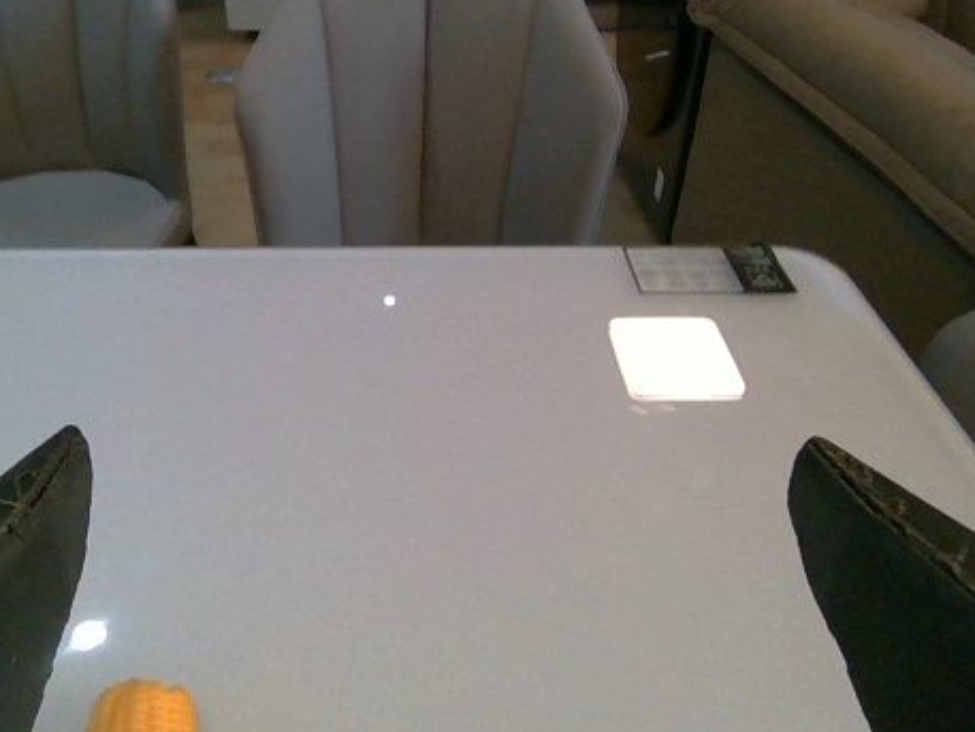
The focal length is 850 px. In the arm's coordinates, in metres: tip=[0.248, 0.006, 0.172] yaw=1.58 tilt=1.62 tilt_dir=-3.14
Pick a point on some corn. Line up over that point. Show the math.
Corn: pixel (144, 722)
Spot straight below the gripper: below the image
Gap right in the image ≈ -0.114 m
Gap up in the image ≈ 0.157 m
Image right, in the arm's axes = (cos(yaw), sin(yaw)) = (cos(1.58), sin(1.58)) = (-0.009, 1.000)
Image up, in the arm's axes = (-sin(yaw), cos(yaw)) = (-1.000, -0.009)
Move = gap right · image right + gap up · image up = -0.114 · (-0.009, 1.000) + 0.157 · (-1.000, -0.009) = (-0.156, -0.115) m
New position = tip + move = (0.248, 0.006) + (-0.156, -0.115) = (0.092, -0.109) m
Distance to move = √((-0.156)² + (-0.115)²) = 0.194 m
Lined up already (within 0.02 m)? 0.194 ≥ 0.02, so no
